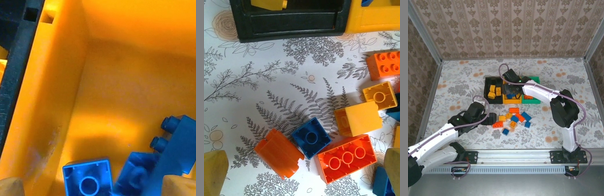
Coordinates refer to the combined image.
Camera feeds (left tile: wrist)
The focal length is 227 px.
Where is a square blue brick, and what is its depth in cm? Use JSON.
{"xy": [88, 185], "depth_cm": 15.2}
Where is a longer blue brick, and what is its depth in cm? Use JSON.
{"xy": [181, 141], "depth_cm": 13.9}
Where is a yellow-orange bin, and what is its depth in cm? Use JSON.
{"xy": [146, 20], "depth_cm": 13.6}
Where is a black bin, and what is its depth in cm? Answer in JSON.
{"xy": [18, 72], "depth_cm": 11.0}
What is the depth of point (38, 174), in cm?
13.2
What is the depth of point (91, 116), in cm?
17.8
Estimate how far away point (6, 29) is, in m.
0.20
